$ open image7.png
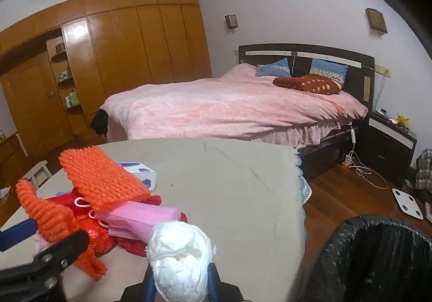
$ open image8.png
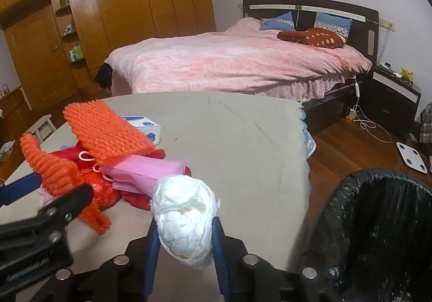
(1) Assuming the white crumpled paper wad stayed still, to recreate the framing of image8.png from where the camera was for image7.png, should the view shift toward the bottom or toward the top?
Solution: toward the bottom
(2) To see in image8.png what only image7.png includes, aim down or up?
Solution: up
